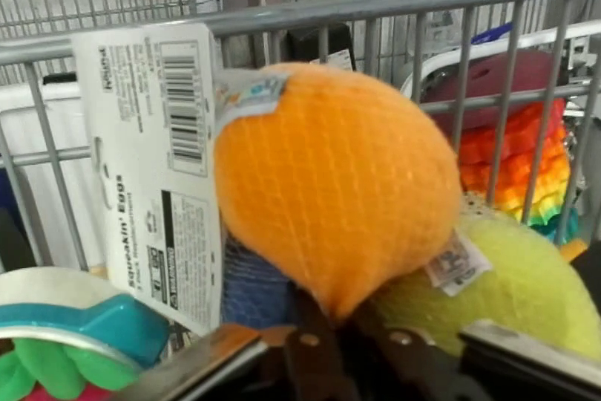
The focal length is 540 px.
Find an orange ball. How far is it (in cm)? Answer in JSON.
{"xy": [337, 167], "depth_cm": 14.0}
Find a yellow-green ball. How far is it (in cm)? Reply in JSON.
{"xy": [528, 293], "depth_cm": 15.0}
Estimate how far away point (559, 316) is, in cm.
15.0
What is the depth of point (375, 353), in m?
0.128
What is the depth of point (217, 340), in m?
0.124
